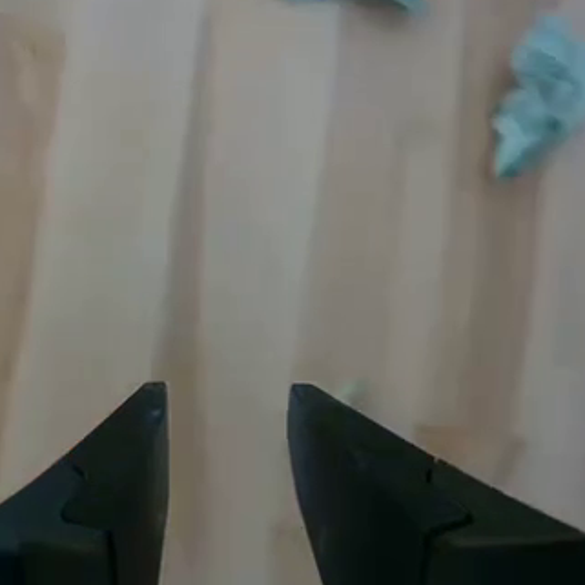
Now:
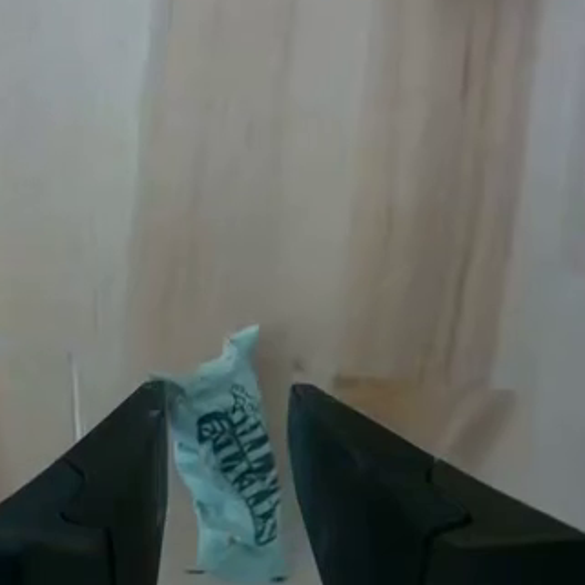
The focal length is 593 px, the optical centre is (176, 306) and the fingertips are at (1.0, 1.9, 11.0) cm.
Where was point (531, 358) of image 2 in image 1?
[536, 419]
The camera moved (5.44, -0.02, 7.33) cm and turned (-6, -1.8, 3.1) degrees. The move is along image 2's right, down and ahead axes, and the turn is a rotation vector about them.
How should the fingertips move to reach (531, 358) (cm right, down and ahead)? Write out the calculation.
Match in image 1: (536, 419)
Lens distortion: small, but the point shifts too little to triangulate reliably
Estimated depth ≈ 12.3 cm
Right of the camera = (x − centre x) × depth / focal length = (531 − 176) × 12.3 / 593 = 7.4 cm
Down from the camera = (y − centre y) × depth / focal length = (358 − 306) × 12.3 / 593 = 1.1 cm
From the fingertips = (right, down, depth) − fingertips = (7.4, 1.1, 12.3) − (1.0, 1.9, 11.0) = (6.4, -0.8, 1.3) cm
Would closing now pinch that exact spot? no
